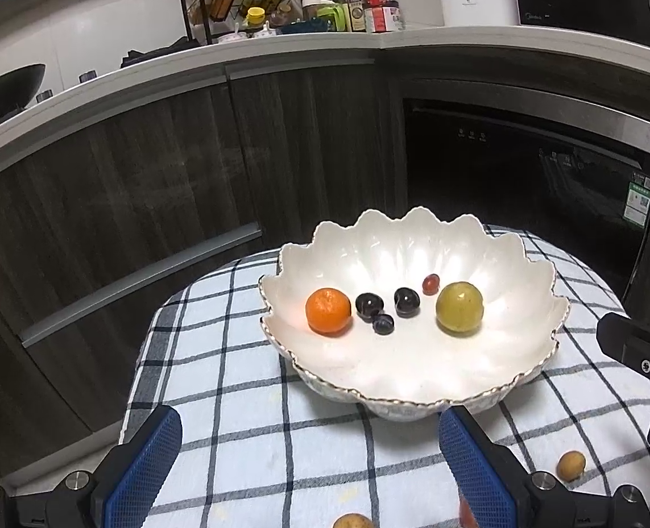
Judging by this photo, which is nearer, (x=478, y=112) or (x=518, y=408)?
(x=518, y=408)

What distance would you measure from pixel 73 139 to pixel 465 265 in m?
0.645

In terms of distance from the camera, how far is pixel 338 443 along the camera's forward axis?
24.1 centimetres

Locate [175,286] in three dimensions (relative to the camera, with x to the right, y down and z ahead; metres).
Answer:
(-0.314, 0.041, 0.689)

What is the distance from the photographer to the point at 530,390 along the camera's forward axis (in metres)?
0.256

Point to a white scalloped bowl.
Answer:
[404, 398]

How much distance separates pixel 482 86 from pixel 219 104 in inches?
20.00

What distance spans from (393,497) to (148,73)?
2.201 ft

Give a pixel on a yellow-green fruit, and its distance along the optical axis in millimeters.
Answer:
(460,306), 304 millimeters

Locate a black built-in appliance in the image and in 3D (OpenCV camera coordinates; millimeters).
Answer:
[530,182], at (397, -170, 583)

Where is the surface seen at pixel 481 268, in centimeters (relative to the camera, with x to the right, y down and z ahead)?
(18.0, 0.1, 37.5)

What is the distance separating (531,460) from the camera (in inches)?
7.84

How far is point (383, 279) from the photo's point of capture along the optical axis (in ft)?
1.341

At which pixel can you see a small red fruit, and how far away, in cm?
[430, 282], 37.5 cm

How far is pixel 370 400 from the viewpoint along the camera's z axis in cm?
20.3

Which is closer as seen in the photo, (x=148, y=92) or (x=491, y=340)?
(x=491, y=340)

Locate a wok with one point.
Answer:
[1,92]

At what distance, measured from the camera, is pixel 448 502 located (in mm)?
187

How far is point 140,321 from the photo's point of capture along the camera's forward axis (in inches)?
26.23

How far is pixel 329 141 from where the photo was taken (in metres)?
0.770

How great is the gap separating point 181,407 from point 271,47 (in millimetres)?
637

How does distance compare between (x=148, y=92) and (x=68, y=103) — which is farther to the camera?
(x=148, y=92)

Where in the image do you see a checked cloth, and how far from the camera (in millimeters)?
[256,438], 249 millimeters
